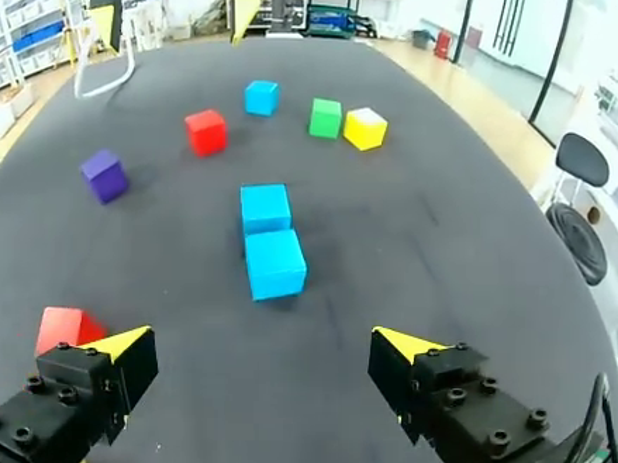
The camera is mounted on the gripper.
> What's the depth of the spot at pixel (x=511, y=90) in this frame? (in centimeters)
269.2 centimeters, roughly.
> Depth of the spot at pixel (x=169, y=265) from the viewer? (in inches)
7.2 inches from the camera.
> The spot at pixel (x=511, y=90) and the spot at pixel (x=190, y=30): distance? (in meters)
Approximately 4.023 meters.
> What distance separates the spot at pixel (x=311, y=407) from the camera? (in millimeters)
Around 141 millimeters.
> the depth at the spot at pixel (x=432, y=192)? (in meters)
That's 0.268 meters.
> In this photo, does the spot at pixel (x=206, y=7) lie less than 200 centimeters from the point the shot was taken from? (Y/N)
N
